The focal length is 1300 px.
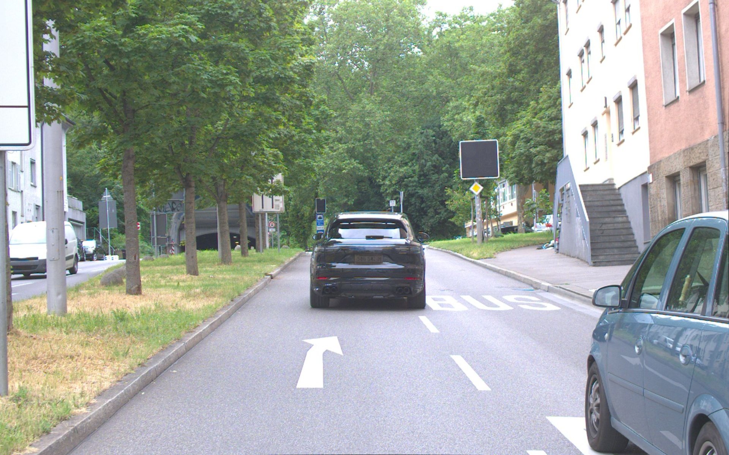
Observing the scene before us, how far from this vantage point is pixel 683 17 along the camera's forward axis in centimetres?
2573

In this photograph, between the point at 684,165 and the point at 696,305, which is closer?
the point at 696,305

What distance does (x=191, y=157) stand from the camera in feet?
103

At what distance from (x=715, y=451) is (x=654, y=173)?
2847 cm

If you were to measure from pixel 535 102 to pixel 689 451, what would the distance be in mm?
53557

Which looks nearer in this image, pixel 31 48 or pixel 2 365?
pixel 31 48

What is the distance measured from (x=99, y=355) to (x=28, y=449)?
4910 mm

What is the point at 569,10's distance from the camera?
165 ft

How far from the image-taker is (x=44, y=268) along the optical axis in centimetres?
4030

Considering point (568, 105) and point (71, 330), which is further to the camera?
point (568, 105)

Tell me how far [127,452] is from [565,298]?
60.8 feet

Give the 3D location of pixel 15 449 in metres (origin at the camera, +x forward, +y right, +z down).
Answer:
(7.52, -2.00, 1.31)

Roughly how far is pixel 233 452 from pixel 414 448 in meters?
1.19

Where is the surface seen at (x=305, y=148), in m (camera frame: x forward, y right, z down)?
(47.46, -2.05, -2.71)

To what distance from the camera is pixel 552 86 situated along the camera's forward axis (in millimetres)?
57156

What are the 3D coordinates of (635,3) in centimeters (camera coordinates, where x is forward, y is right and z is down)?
(3554, 747, -596)

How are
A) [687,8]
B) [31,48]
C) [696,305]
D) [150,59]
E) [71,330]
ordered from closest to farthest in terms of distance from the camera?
[696,305] < [31,48] < [71,330] < [150,59] < [687,8]

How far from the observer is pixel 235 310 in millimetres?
20775

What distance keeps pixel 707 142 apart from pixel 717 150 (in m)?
0.91

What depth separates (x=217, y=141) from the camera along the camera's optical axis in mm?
32625

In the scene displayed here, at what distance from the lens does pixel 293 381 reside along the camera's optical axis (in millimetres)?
12213

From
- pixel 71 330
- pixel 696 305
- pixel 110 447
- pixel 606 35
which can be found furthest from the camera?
pixel 606 35

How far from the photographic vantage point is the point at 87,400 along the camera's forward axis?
975 cm
